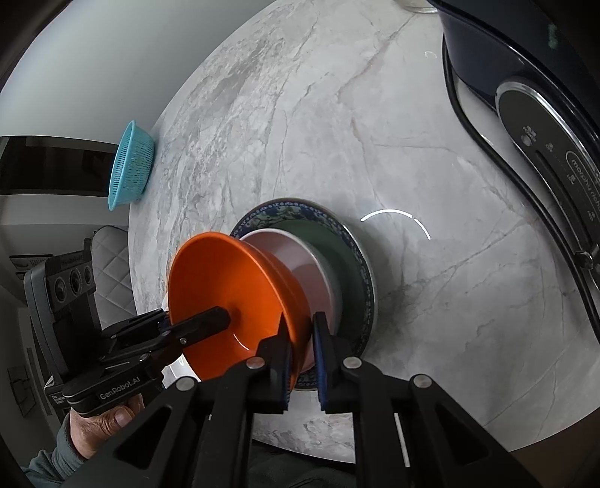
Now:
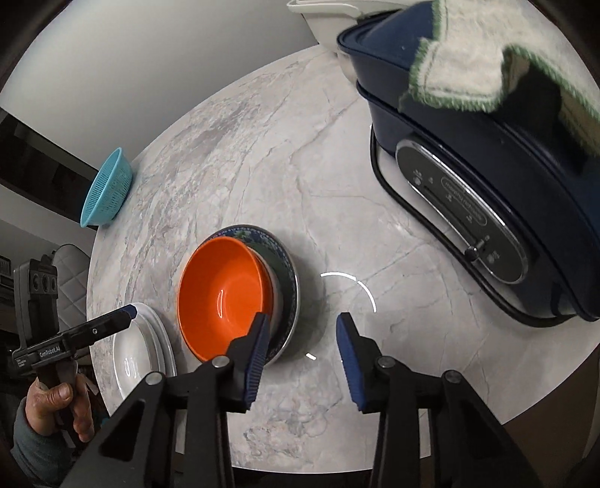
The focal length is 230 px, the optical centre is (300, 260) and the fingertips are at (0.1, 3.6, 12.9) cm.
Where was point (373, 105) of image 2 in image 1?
[458, 21]
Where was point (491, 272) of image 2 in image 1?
[595, 285]
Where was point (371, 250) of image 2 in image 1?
[462, 228]
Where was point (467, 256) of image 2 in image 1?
[578, 259]
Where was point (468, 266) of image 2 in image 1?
[575, 270]
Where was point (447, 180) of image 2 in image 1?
[575, 157]
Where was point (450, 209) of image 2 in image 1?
[570, 194]
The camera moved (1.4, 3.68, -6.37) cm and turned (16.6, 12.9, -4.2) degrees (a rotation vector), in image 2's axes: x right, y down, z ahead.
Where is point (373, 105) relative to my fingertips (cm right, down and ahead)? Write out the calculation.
In image 1: (458, 21)
Lens distortion: too large to triangulate
Depth ≈ 16.7 cm
Right of the camera ≈ 6.6 cm
Down from the camera ≈ -14.1 cm
From the fingertips = (right, down, depth) − fingertips = (6.6, -14.1, 16.7) − (0.1, 3.6, 12.9) = (6.5, -17.7, 3.8) cm
Is that point where the fingertips would close? no
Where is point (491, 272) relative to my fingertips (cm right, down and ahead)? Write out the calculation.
In image 1: (595, 285)
Lens distortion: too large to triangulate
Depth ≈ 14.6 cm
Right of the camera ≈ 16.2 cm
Down from the camera ≈ 1.0 cm
From the fingertips = (right, down, depth) − fingertips = (16.2, 1.0, 14.6) − (0.1, 3.6, 12.9) = (16.1, -2.6, 1.7) cm
Is that point where the fingertips would close? no
